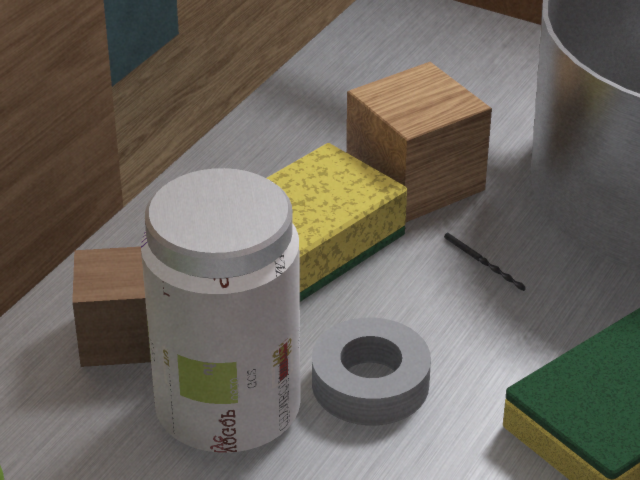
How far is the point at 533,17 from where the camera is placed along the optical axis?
128.5cm

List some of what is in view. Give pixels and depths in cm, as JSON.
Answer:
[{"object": "jar", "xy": [223, 309], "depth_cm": 71.1}, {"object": "cube", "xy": [421, 136], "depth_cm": 89.0}]

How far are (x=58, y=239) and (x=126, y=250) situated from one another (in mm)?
571

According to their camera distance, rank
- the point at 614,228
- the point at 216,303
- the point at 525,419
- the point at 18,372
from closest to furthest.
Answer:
the point at 216,303
the point at 525,419
the point at 18,372
the point at 614,228

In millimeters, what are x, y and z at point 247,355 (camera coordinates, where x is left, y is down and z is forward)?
(34, 54, 732)

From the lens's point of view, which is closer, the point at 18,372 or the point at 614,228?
the point at 18,372

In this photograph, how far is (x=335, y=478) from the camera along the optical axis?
764 mm

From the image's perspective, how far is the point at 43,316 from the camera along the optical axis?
85.8 centimetres

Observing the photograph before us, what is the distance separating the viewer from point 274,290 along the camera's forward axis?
71.8 centimetres

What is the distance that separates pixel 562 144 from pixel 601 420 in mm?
191

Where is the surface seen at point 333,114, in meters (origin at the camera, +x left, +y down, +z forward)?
(-0.009, -0.081, 1.013)

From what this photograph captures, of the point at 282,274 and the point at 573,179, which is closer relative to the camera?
the point at 282,274

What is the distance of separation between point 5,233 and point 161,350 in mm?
600

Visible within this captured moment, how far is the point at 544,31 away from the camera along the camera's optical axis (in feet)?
2.898

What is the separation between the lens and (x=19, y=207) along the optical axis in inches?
51.90

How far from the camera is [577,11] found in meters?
0.958

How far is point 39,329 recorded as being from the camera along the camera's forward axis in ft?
2.786

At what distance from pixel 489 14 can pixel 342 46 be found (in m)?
0.114
